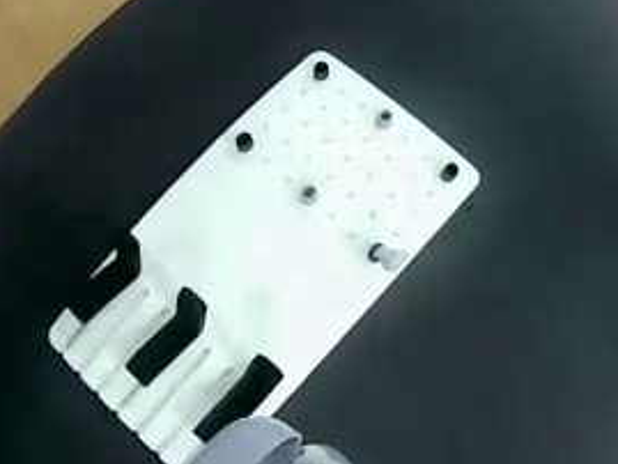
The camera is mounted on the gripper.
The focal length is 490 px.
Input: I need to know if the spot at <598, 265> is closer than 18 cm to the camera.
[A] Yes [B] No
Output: [B] No
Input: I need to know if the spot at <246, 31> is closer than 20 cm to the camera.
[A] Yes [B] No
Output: [B] No
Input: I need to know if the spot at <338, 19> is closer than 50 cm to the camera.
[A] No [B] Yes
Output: [B] Yes
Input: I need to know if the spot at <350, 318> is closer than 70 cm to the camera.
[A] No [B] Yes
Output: [B] Yes
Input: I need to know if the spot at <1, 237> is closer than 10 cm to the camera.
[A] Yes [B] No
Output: [B] No
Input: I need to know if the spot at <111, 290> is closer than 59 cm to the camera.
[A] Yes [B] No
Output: [A] Yes
